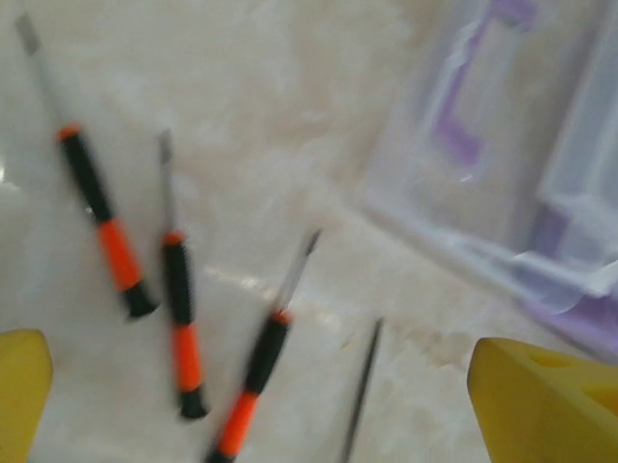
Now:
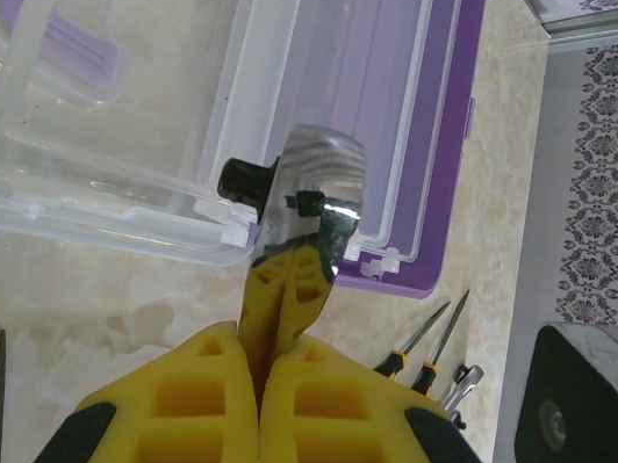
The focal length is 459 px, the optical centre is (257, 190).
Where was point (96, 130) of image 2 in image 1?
[454, 197]
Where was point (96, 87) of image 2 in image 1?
[460, 168]
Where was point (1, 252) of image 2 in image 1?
[391, 266]
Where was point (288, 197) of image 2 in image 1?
moved
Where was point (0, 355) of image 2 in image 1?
[376, 335]
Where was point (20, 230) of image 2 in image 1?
[402, 254]
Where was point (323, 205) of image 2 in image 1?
moved
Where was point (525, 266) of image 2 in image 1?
out of view
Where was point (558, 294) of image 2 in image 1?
out of view
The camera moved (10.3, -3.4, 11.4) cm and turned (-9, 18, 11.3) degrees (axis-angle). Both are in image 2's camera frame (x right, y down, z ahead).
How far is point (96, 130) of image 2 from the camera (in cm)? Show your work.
Match in image 1: (454, 197)
Lens distortion: small
Corrected for the turn = (454, 197) rotated by (9, -18, -11.3) degrees = (292, 104)
Disparity in x = 292 - 96 = 196 px
Pixels from centre = 292 - 257 = 35 px
Depth = (focal length * move right - pixels from centre * move ahead) / disparity = (459 * 10.3 - 35 * 11.4) / 196 = (4727.7 - 399) / 196 = 4328.7 / 196 = 22.1 cm
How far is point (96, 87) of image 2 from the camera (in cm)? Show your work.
Match in image 1: (460, 168)
Lens distortion: small
Corrected for the turn = (460, 168) rotated by (9, -18, -11.3) degrees = (293, 75)
Disparity in x = 293 - 96 = 197 px
Pixels from centre = 293 - 257 = 36 px
Depth = (focal length * move right - pixels from centre * move ahead) / disparity = (459 * 10.3 - 36 * 11.4) / 197 = (4727.7 - 410.4) / 197 = 4317.3 / 197 = 21.9 cm
